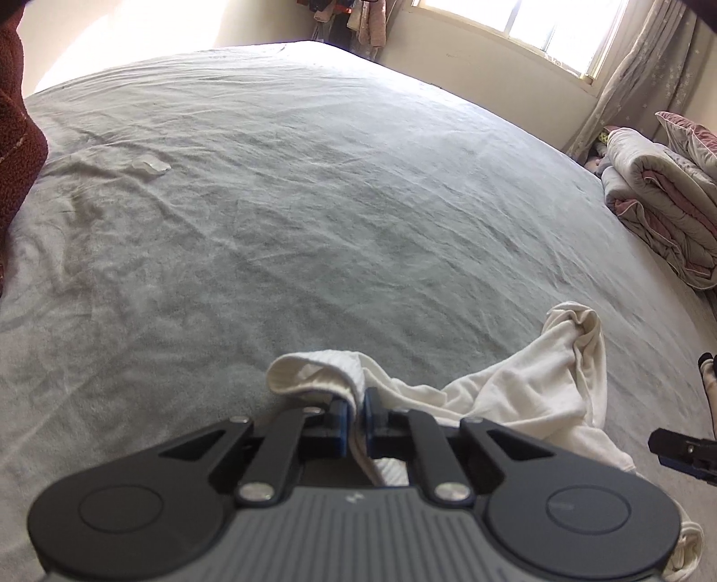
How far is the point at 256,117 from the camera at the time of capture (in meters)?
0.421

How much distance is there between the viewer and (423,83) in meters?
1.161

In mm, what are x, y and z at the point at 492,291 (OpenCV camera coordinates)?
(127, -22, 289)

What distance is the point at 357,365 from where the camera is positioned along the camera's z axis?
0.162 meters

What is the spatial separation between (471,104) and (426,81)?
122.8cm

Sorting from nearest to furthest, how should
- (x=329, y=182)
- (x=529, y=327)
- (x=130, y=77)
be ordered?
1. (x=529, y=327)
2. (x=329, y=182)
3. (x=130, y=77)

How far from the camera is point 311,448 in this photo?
0.093m

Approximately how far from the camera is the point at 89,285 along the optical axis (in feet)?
0.580

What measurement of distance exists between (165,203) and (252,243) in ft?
0.317

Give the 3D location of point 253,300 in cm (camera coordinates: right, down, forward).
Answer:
(-6.5, -0.9, 21.1)

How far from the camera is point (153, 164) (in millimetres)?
278

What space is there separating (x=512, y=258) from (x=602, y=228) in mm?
460

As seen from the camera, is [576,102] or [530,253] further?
[576,102]

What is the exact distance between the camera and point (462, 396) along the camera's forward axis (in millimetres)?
182

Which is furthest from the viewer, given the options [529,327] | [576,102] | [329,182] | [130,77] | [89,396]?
[576,102]

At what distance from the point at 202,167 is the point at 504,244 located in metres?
0.346

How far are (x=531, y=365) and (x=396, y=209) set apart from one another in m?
0.207

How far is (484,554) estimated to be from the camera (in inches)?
1.68

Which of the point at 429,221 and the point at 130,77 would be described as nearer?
the point at 429,221

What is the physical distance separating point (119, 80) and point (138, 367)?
2.625 feet

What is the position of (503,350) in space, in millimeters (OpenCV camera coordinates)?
(117, 28, 244)

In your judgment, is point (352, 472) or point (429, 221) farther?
point (429, 221)

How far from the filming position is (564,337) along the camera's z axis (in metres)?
0.244
